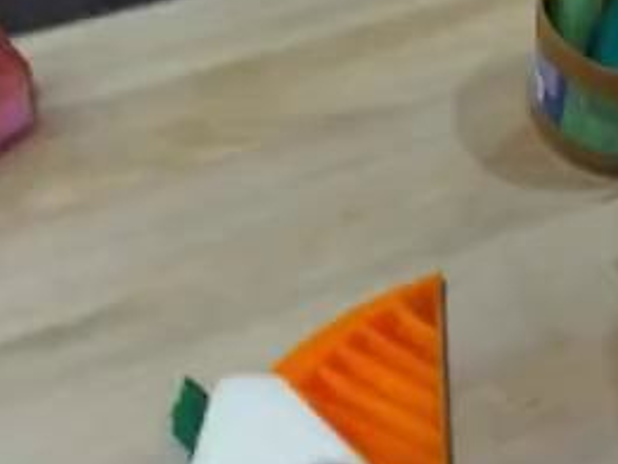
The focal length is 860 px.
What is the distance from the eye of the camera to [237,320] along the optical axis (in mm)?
534

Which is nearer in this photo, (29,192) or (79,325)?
(79,325)

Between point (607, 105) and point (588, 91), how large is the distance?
1.5 centimetres

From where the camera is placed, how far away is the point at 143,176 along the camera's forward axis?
614 millimetres

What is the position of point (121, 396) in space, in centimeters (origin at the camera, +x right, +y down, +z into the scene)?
(-10.5, 9.5, 51.1)

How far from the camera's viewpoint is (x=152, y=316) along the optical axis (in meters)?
0.543

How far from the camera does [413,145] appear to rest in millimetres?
607

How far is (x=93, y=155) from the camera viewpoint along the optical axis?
0.631 m

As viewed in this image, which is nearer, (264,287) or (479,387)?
(479,387)

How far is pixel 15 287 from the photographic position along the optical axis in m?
0.567

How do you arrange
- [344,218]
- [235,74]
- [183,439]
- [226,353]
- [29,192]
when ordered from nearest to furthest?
[183,439]
[226,353]
[344,218]
[29,192]
[235,74]

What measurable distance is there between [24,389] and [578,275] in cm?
33.7

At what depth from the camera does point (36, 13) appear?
7.149ft

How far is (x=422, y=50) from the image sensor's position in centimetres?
66.6

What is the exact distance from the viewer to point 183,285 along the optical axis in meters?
0.554

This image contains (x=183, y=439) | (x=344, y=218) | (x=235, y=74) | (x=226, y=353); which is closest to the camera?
(x=183, y=439)

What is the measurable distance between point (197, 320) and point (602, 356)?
245 millimetres

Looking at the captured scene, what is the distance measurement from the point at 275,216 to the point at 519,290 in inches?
6.61

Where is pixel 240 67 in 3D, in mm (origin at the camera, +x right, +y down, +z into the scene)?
(-49, -123, 672)

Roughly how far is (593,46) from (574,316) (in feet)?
0.588

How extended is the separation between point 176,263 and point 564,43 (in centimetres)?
27.7

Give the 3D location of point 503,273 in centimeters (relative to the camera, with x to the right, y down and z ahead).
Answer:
(12.3, 2.6, 53.3)
